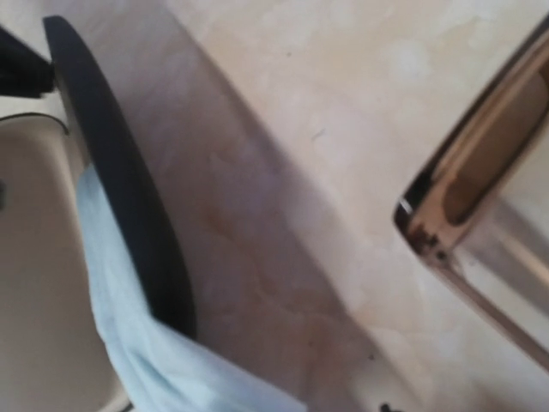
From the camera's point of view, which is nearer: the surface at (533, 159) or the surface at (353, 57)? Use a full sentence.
Of the surface at (533, 159) and the surface at (353, 57), the camera is closer to the surface at (533, 159).
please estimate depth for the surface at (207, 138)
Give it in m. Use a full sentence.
In camera coordinates, the surface at (207, 138) has a depth of 0.166 m.
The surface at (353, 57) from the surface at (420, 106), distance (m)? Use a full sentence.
The distance separating the surface at (353, 57) and the surface at (420, 106) is roughly 0.031 m.
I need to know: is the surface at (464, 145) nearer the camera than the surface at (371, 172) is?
yes
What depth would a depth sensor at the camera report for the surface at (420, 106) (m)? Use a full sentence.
The surface at (420, 106) is at a depth of 0.127 m.
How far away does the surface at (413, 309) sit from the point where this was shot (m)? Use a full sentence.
From where the picture was taken, the surface at (413, 309) is about 0.114 m away.
